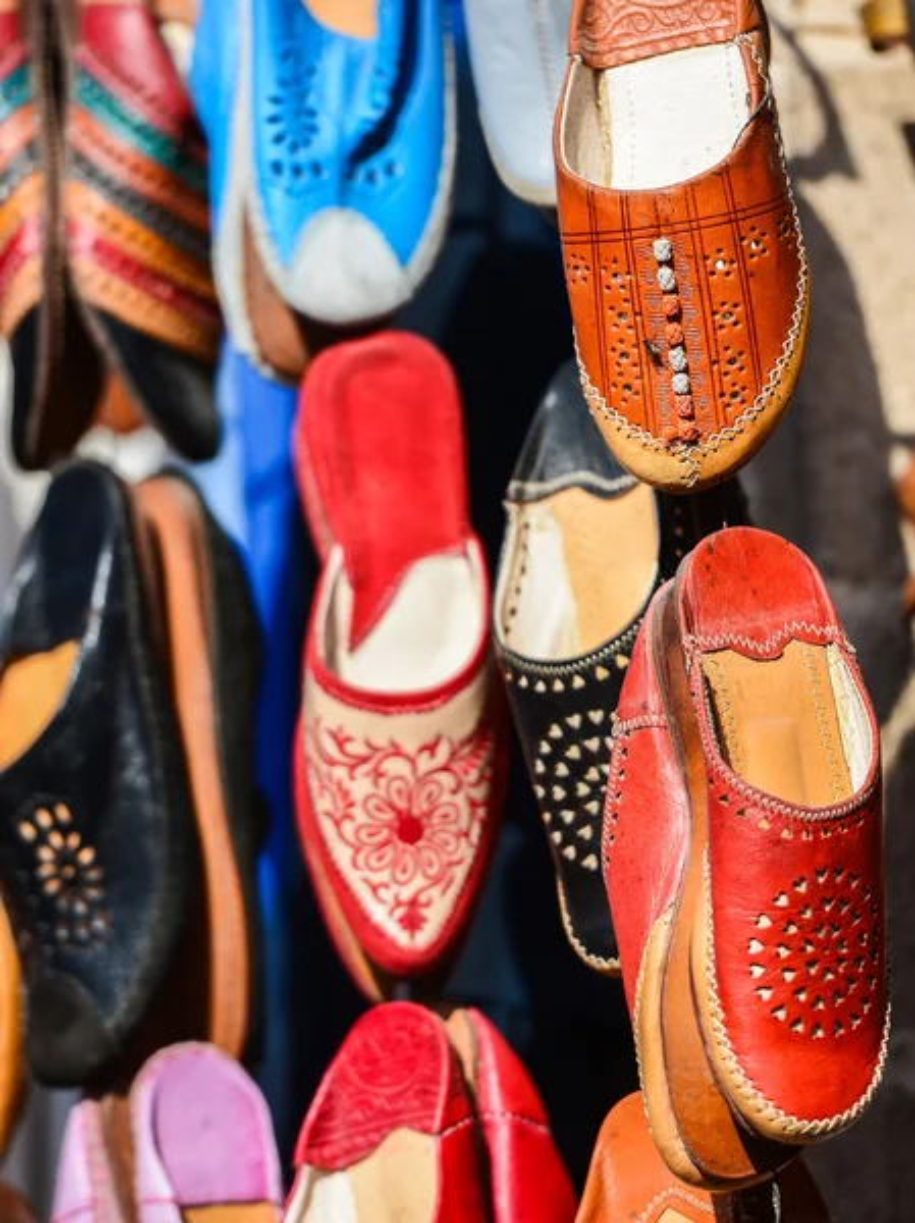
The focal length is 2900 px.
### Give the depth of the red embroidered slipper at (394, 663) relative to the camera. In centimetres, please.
139.8 cm

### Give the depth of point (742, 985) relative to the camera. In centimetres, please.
103.3 cm

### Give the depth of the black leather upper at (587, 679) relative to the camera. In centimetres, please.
122.3 cm

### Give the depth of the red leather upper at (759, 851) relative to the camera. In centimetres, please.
103.1 cm

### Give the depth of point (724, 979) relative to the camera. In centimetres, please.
103.6 cm

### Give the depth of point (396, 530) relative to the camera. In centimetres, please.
141.7 cm

